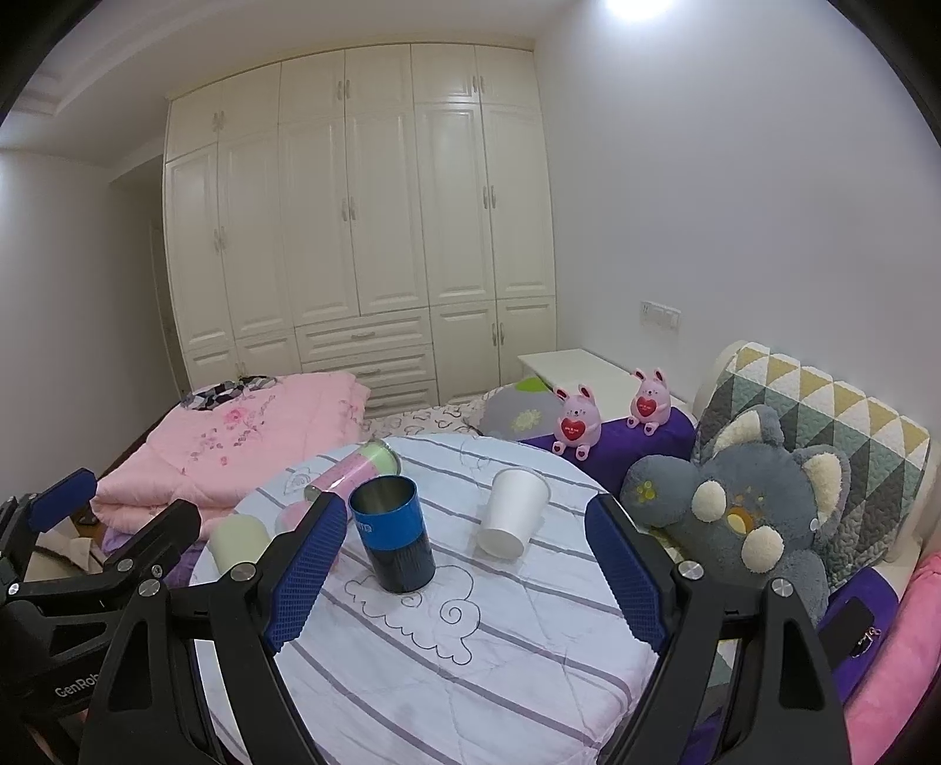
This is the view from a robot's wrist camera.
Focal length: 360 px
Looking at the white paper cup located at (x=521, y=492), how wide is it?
2.3 inches
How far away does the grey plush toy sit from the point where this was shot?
20.5 inches
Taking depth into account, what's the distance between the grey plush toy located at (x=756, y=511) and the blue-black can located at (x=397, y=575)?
26.7 inches
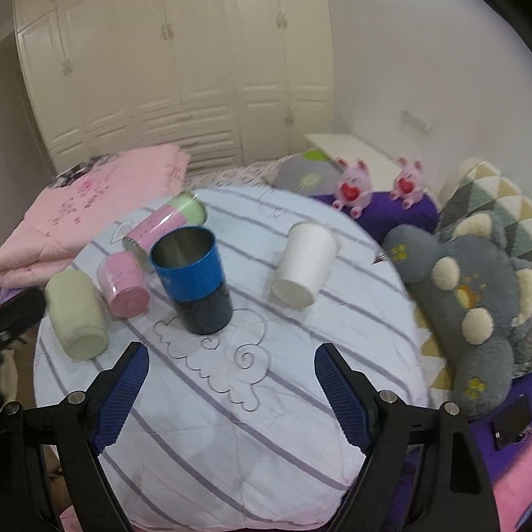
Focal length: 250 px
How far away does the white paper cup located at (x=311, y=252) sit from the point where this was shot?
10.9 inches
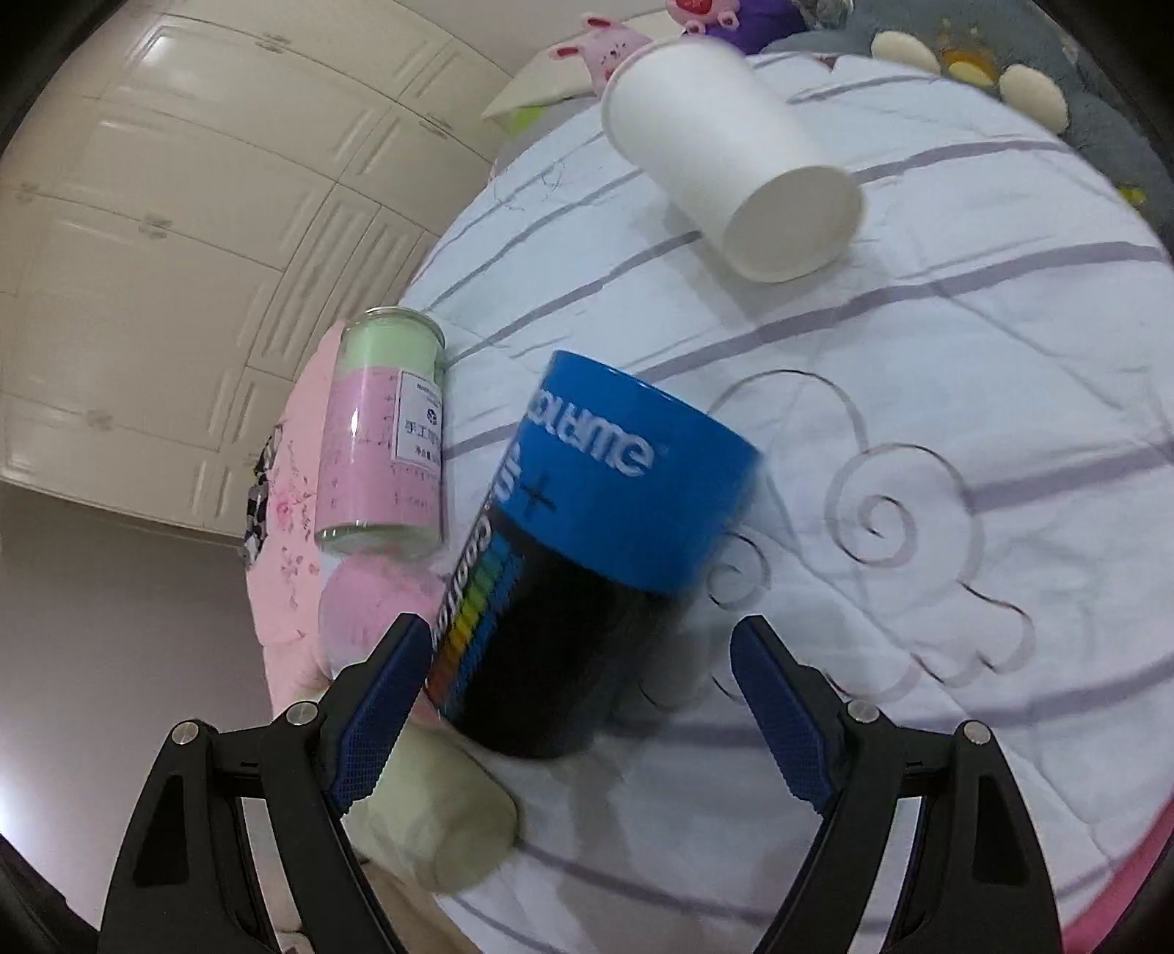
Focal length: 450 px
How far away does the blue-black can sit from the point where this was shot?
3.8 inches
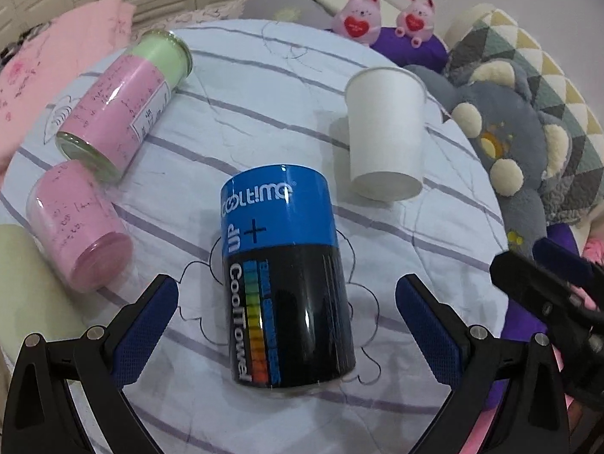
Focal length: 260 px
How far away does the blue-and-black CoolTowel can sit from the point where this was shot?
4.3 inches
